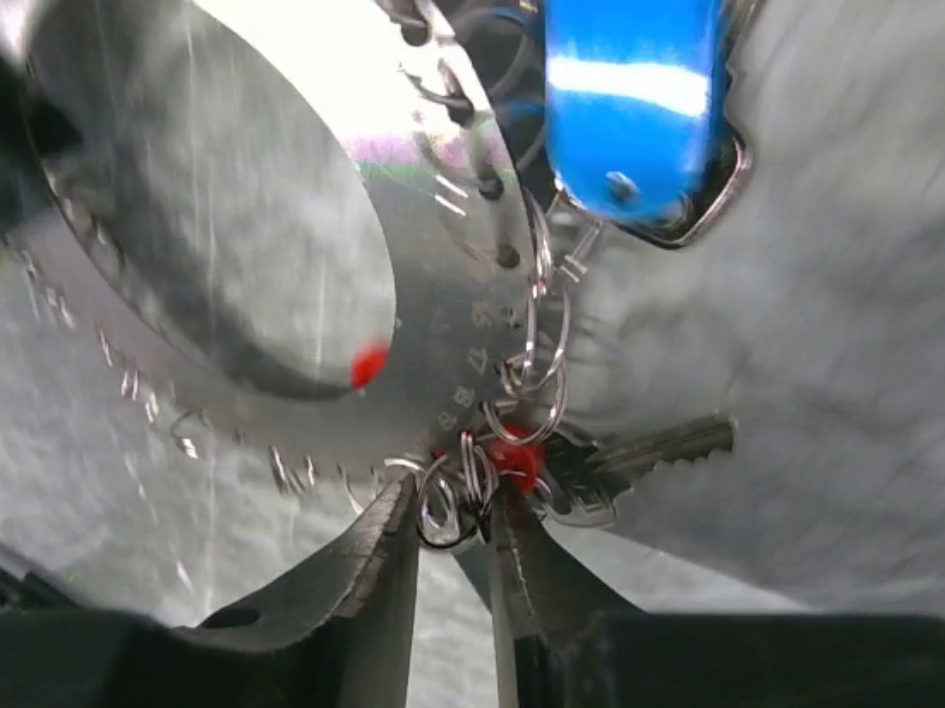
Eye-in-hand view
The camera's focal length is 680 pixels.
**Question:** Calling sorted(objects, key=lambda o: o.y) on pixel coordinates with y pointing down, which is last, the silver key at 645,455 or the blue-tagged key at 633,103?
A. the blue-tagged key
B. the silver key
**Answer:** B

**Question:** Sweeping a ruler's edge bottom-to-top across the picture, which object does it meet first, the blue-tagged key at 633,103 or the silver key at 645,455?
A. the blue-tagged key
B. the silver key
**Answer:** B

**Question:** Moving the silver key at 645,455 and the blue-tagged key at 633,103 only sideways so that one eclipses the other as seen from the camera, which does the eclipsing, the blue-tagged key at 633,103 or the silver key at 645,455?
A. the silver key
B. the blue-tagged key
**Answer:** B

